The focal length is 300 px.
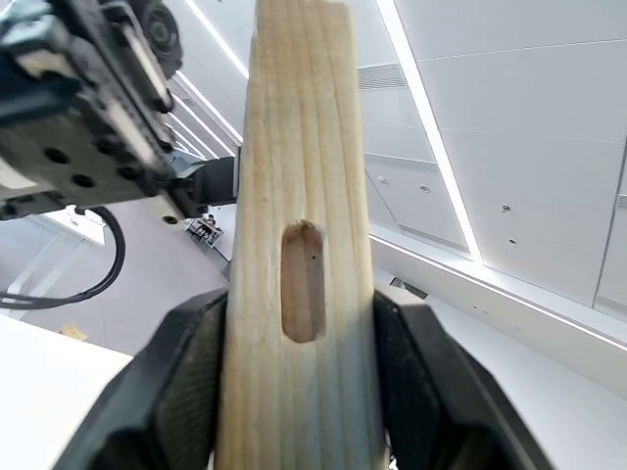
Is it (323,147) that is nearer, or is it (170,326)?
(170,326)

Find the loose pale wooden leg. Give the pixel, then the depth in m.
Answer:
(305, 196), 0.091 m

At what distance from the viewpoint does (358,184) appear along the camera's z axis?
3.73 inches

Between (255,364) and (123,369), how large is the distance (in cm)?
2.8

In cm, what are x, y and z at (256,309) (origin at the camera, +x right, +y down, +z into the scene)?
(-1.4, 1.4, 7.8)

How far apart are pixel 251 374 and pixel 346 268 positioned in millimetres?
37

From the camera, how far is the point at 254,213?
0.291 ft

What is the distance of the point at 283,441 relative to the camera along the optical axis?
6.9cm

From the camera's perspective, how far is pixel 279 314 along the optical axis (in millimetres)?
78

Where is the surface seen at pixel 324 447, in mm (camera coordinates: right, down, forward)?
(3, 45, 69)

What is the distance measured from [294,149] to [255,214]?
0.085 ft

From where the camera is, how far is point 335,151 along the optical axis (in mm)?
97

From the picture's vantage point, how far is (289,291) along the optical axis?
3.32 inches

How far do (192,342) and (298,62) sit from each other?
102 mm

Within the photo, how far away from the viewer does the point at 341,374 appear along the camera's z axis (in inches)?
2.93

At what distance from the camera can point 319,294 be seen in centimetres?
8.2

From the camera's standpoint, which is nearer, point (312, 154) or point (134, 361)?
point (134, 361)
